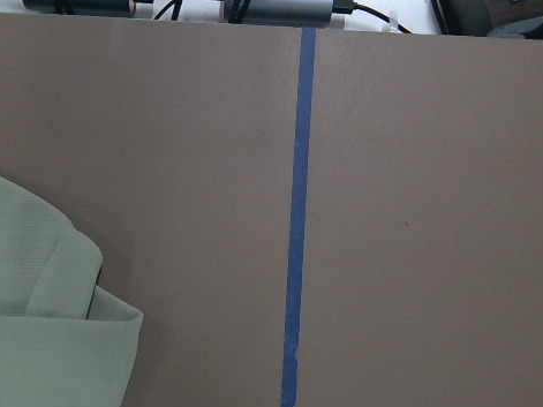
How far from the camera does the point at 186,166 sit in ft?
1.198

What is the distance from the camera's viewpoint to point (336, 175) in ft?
1.219

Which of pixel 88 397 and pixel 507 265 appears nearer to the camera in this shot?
pixel 88 397

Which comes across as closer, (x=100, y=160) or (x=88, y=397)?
(x=88, y=397)

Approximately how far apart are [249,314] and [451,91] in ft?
0.688

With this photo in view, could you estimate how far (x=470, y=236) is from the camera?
373 mm

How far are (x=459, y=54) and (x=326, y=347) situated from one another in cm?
22.5

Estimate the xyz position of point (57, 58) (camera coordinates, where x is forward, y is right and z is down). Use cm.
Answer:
(36.8, -15.1, -10.2)

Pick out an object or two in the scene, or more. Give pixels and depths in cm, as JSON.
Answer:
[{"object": "folded shoulder", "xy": [88, 306], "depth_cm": 33.8}]

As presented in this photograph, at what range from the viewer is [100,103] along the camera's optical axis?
36.6 centimetres

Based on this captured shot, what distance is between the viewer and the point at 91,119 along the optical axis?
36.4 centimetres

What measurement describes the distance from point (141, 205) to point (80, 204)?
1.64 inches

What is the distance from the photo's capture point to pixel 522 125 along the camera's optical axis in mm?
385

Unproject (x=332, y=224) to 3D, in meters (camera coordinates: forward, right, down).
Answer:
(0.367, 0.042, 0.014)

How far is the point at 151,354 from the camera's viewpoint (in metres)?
0.349

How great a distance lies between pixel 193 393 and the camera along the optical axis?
0.347 m

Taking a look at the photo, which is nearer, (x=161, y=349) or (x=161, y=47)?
(x=161, y=349)

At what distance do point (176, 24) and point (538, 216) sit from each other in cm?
28.5
